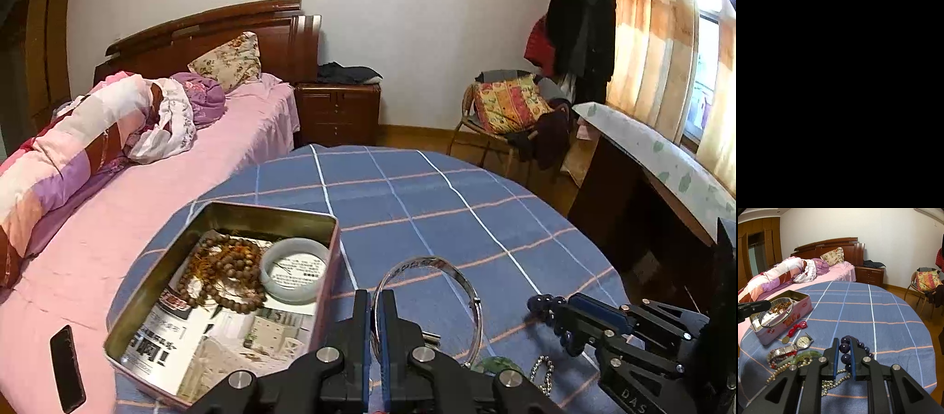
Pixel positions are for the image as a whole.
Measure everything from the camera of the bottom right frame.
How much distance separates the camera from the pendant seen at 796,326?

23.0 cm.

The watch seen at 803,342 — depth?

19.3 cm.

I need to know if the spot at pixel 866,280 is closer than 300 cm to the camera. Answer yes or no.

Yes.

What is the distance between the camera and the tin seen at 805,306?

27.9 cm.

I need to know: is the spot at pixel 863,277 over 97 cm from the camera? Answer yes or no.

Yes.

